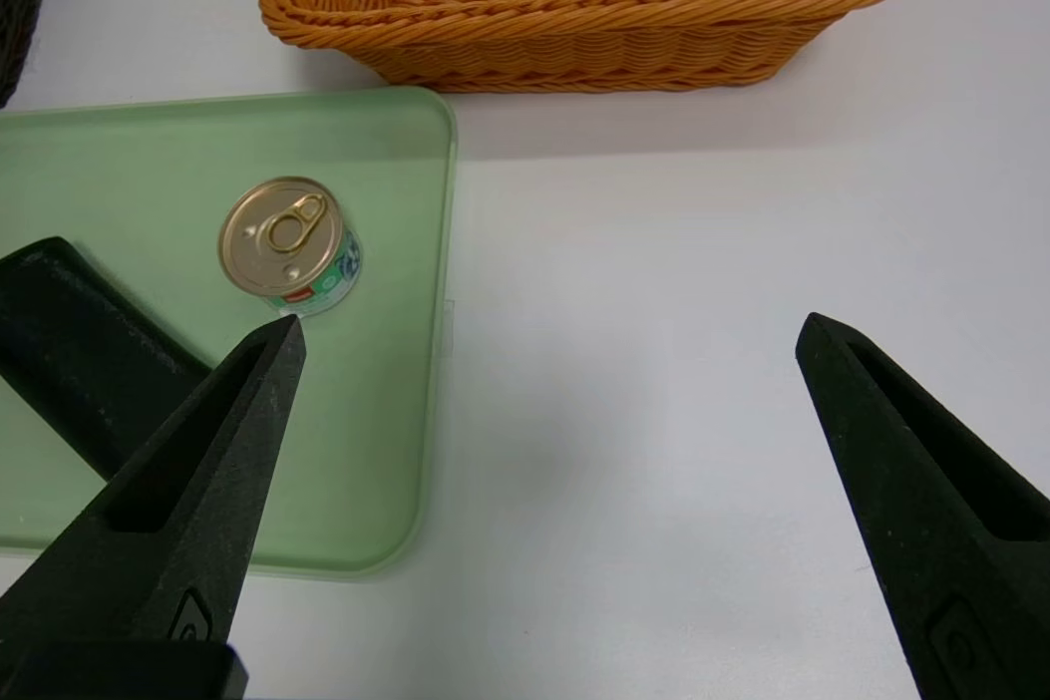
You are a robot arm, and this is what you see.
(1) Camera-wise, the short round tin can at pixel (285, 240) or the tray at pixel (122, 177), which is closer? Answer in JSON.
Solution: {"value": "short round tin can"}
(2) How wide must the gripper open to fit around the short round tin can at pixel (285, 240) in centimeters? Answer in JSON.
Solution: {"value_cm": 6.3}
